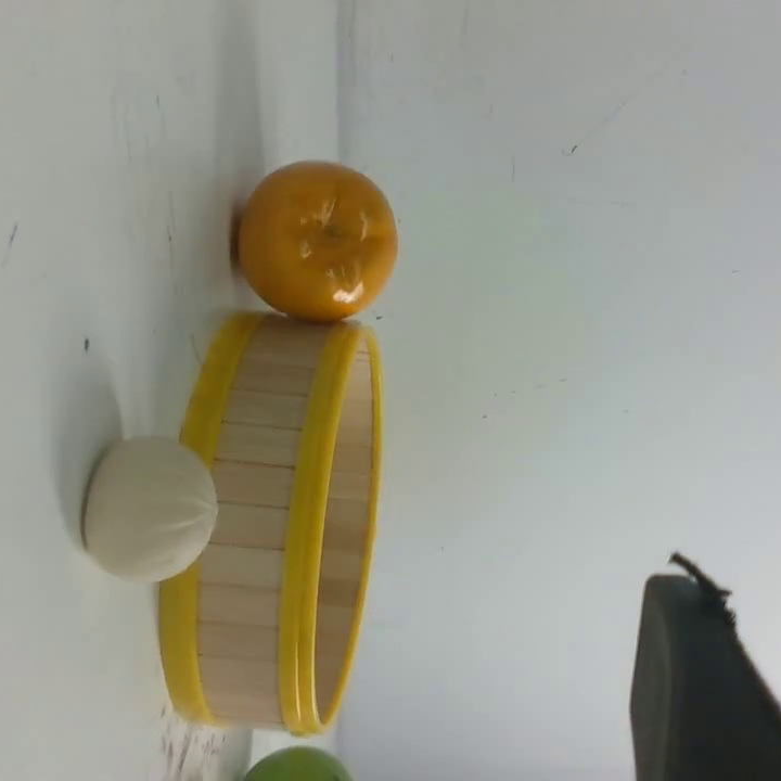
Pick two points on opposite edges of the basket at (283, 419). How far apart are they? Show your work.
Physical size ≈ 19.4 cm
Edge pixels: (244, 723), (300, 324)
Apparent size = √((300 − 244)² + (723 − 324)²) = 403 px
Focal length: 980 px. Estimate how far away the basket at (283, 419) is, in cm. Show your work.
Depth = focal length × physical size / apparent size = 980 × 19.4 / 403 = 47.2 cm
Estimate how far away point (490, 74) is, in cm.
72.4
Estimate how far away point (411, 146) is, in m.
0.756
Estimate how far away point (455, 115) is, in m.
0.741
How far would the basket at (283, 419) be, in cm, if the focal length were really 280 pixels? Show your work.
Depth = focal length × physical size / apparent size = 280 × 19.4 / 403 = 13.5 cm
